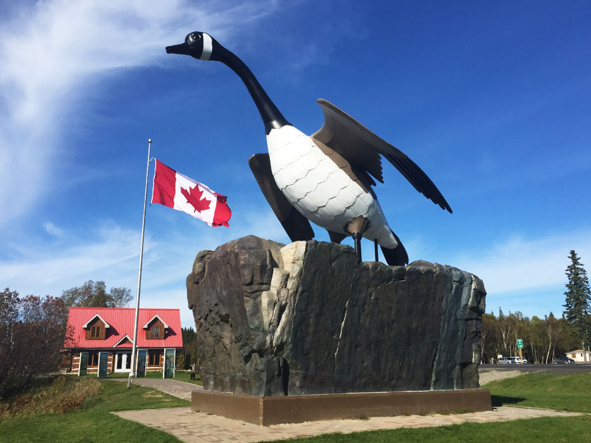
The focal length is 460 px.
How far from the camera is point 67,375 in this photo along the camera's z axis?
850 inches

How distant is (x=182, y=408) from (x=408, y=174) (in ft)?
22.5

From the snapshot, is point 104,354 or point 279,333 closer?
point 279,333

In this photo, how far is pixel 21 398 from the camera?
16.0 metres

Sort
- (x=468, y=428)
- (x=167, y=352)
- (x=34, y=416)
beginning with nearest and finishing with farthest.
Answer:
1. (x=468, y=428)
2. (x=34, y=416)
3. (x=167, y=352)

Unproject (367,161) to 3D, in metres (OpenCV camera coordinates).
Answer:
(1.39, -1.15, 9.00)

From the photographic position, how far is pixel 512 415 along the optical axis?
892 centimetres

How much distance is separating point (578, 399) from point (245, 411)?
387 inches

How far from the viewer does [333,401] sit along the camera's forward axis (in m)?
7.62

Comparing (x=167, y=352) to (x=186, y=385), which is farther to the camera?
(x=167, y=352)

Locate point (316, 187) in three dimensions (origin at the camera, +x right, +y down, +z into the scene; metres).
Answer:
(0.37, -0.60, 8.26)

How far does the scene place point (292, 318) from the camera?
7.45m

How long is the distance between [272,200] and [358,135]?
8.05 ft

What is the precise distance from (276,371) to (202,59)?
6384mm

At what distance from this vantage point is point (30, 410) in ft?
43.4

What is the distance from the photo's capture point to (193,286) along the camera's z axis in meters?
9.67

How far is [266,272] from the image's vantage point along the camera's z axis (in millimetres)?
7545

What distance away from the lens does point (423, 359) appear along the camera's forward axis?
29.5ft

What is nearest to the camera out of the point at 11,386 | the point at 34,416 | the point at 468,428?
the point at 468,428

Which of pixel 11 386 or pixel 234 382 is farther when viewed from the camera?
pixel 11 386

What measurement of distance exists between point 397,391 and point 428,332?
1.32 m

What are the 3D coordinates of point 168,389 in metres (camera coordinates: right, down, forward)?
(-4.22, 5.58, 15.38)

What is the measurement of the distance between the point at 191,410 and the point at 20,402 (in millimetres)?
9730
